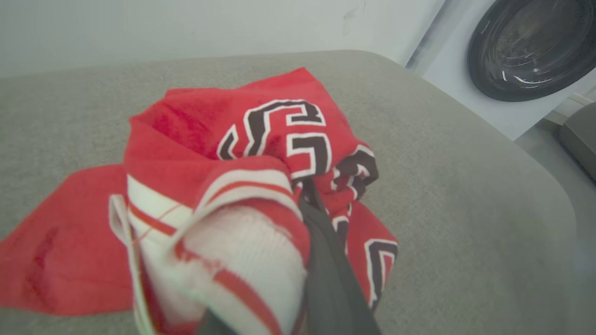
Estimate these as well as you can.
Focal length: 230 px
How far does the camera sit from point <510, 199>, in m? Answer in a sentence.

The distance from the camera to point <510, 199> is 0.256 metres.

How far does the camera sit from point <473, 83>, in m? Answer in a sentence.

The distance from the camera to point <473, 83> is 0.935 metres.

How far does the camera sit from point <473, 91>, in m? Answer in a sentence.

The distance from the camera to point <473, 91> is 0.969 metres.

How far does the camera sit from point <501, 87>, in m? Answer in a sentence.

The distance from the camera to point <501, 87> is 0.911 metres.

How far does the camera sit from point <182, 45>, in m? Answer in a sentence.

The distance from the camera to point <182, 45> is 0.449 metres.

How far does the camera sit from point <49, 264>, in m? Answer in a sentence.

The distance from the camera to point <49, 264> is 0.100 metres.

